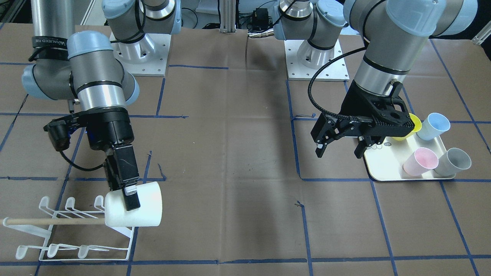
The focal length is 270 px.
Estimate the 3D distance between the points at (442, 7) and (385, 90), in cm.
12.8
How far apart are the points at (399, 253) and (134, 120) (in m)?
0.945
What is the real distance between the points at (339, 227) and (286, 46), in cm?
76.5
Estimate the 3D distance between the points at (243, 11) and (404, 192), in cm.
197.9
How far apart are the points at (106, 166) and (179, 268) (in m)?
0.387
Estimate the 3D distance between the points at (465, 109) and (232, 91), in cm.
91.4
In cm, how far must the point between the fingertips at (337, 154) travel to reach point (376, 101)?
16.9
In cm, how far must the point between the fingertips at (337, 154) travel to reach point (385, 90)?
18.6
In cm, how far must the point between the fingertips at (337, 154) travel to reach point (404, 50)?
25.2
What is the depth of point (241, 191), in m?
0.836
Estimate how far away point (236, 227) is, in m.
0.782
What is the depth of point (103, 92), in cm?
46.5
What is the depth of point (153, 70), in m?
1.049
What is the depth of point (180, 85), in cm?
103.8
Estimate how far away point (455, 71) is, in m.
1.151
